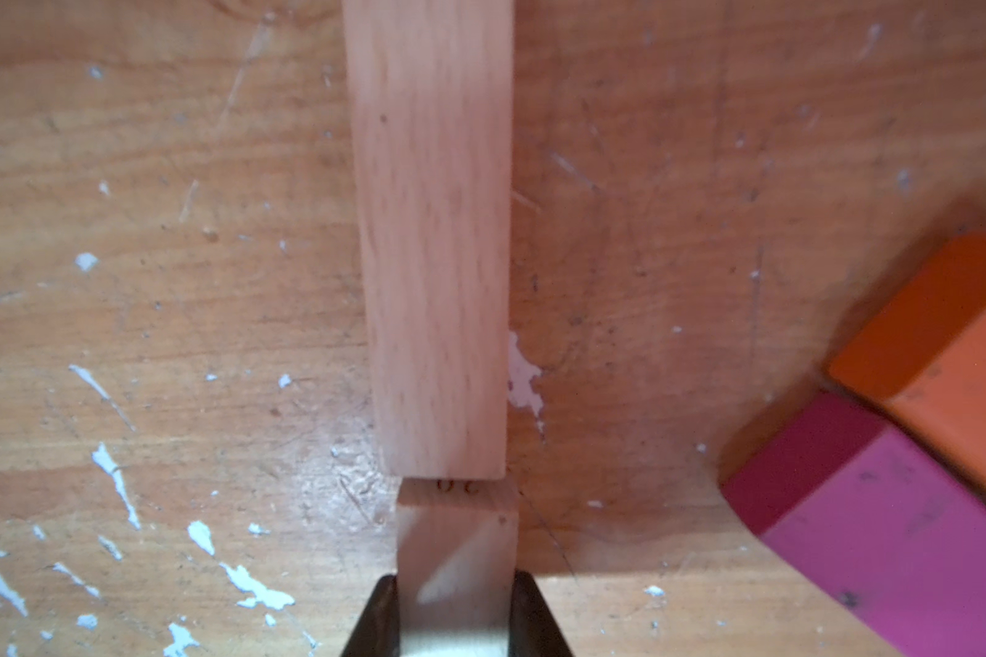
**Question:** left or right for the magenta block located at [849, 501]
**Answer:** Confirmed: right.

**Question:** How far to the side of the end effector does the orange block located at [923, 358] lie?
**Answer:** Best guess: 7.6 centimetres to the right.

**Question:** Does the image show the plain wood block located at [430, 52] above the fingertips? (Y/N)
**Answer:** Y.

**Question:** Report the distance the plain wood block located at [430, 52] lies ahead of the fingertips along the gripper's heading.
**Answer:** 1.0 centimetres in the pointing direction.

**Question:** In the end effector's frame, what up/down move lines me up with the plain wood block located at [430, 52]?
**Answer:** Shift 9.8 centimetres up.

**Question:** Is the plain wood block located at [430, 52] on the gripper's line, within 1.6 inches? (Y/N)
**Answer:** N

